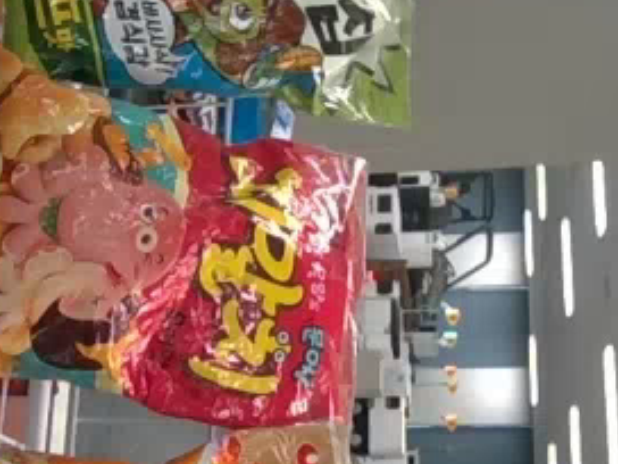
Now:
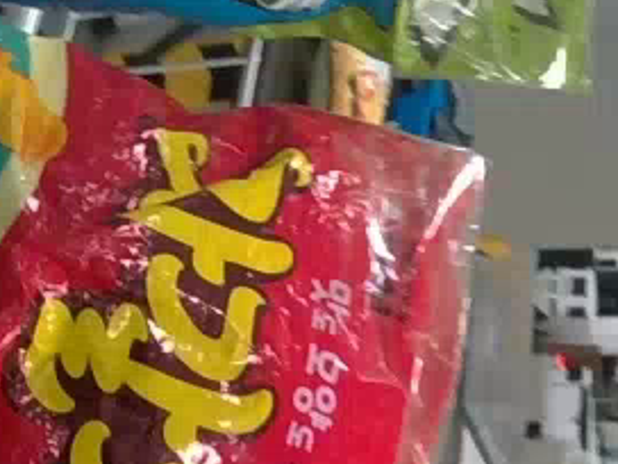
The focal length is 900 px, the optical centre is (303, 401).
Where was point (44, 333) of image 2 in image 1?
[207, 259]
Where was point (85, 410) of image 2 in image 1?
[227, 295]
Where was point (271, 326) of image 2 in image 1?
[300, 254]
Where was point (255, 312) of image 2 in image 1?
[286, 250]
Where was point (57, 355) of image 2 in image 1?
[214, 270]
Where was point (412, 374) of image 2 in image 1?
[348, 276]
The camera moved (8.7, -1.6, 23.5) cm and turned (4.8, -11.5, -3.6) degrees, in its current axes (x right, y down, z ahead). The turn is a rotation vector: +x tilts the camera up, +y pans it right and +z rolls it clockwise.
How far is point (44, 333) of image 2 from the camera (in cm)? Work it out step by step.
Match in image 1: (207, 259)
Lens distortion: small
Corrected for the turn = (207, 259) rotated by (-4.8, 11.5, 3.6) degrees = (395, 336)
Parallax in x = 395 - 44 = 351 px
Pixels from centre = 395 - 303 = 92 px
Depth = (focal length * move right - pixels from centre * move ahead) / parallax = (900 * 8.7 - 92 * 23.5) / 351 = (7830 - 2162) / 351 = 5668 / 351 = 16.1 cm
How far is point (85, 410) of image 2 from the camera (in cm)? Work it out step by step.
Match in image 1: (227, 295)
Lens distortion: small
Corrected for the turn = (227, 295) rotated by (-4.8, 11.5, 3.6) degrees = (413, 372)
Parallax in x = 413 - 85 = 328 px
Pixels from centre = 413 - 303 = 110 px
Depth = (focal length * move right - pixels from centre * move ahead) / parallax = (900 * 8.7 - 110 * 23.5) / 328 = (7830 - 2585) / 328 = 5245 / 328 = 16.0 cm
